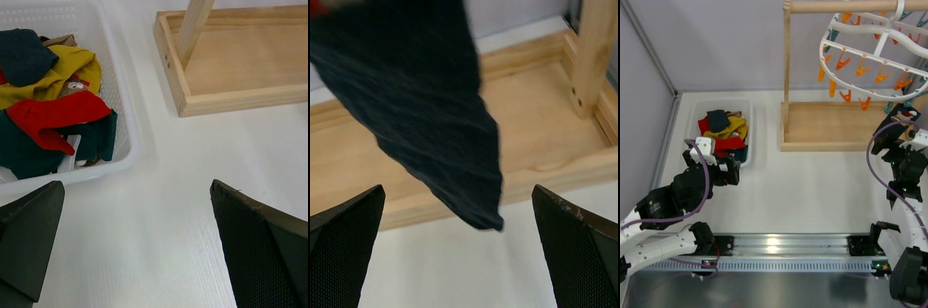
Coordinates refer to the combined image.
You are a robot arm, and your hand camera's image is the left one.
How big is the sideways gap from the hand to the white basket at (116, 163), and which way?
2.4 centimeters to the left.
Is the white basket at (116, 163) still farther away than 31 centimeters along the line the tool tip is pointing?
No.
